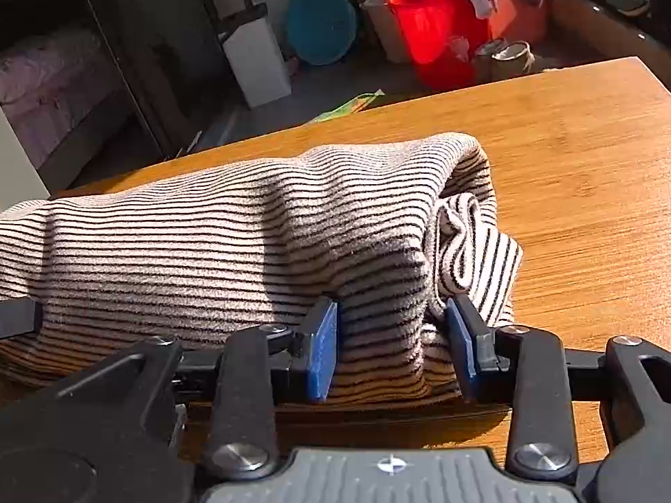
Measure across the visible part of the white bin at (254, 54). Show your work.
Actual span ≈ 21.5 cm
Edge pixels: (233, 73), (281, 53)
Span in the image = √((281 − 233)² + (73 − 53)²) = 52 px
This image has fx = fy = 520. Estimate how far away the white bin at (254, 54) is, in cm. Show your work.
Distance from the camera = focal length × actual span / span in the image = 520 × 21.5 / 52 = 215.0 cm
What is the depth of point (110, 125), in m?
2.218
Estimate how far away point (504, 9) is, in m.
1.633
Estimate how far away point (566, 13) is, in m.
1.653
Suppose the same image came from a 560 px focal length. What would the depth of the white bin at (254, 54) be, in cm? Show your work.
Distance from the camera = focal length × actual span / span in the image = 560 × 21.5 / 52 = 231.5 cm
